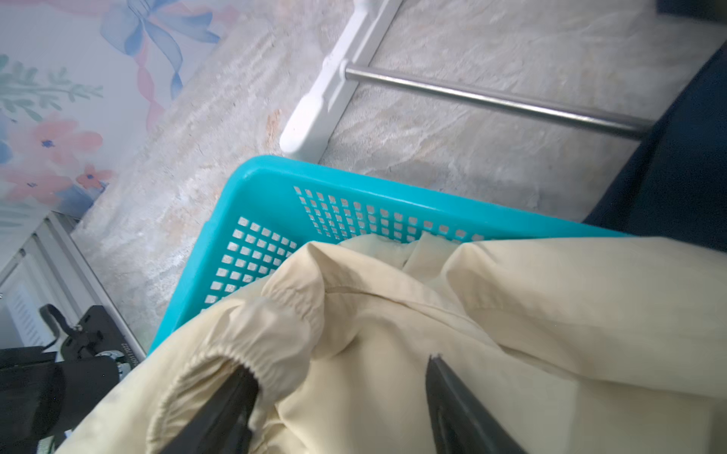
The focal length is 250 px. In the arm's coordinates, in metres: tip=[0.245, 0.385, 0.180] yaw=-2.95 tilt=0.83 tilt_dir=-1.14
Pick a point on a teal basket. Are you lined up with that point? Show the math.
Teal basket: at (267, 180)
Going straight down, the gripper lands at: (391, 343)
Gap right in the image ~ -0.085 m
Gap up in the image ~ 0.118 m
Image right, in the arm's axes = (cos(yaw), sin(yaw)) = (cos(-2.95), sin(-2.95)) = (-0.982, -0.190)
Image up, in the arm's axes = (-sin(yaw), cos(yaw)) = (0.190, -0.982)
Move = gap right * image right + gap up * image up = -0.085 * (-0.982, -0.190) + 0.118 * (0.190, -0.982) = (0.106, -0.100) m
New position = tip + move = (0.245, 0.385) + (0.106, -0.100) = (0.351, 0.285) m
Distance to move = sqrt(0.106**2 + (-0.100)**2) = 0.146 m
Lined up (within 0.02 m)? 0.146 >= 0.02, so no
